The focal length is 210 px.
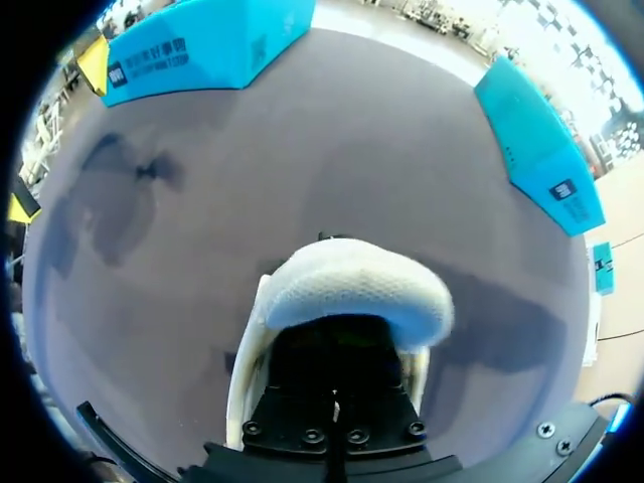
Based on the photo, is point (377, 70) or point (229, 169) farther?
point (377, 70)

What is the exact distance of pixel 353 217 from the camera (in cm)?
17.3

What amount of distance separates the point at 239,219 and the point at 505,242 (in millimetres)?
299

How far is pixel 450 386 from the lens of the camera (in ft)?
0.499

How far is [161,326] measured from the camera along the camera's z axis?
4.71 inches

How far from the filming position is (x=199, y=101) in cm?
17.5

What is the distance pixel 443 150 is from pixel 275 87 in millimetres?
223

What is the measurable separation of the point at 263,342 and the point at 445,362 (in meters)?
0.175

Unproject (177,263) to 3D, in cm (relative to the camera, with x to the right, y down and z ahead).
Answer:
(-12.7, 1.3, 13.6)

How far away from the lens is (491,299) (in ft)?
0.603

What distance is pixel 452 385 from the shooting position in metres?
0.153

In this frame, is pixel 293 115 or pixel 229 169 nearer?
pixel 229 169

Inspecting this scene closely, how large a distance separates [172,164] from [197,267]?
113 mm

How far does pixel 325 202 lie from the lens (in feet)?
0.562

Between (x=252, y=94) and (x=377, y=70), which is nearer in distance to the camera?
(x=252, y=94)

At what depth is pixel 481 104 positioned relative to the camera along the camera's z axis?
0.996 ft

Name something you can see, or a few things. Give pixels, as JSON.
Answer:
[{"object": "white padded collar", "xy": [353, 291]}]

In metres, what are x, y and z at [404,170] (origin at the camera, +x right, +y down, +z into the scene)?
(0.068, -0.078, 0.197)
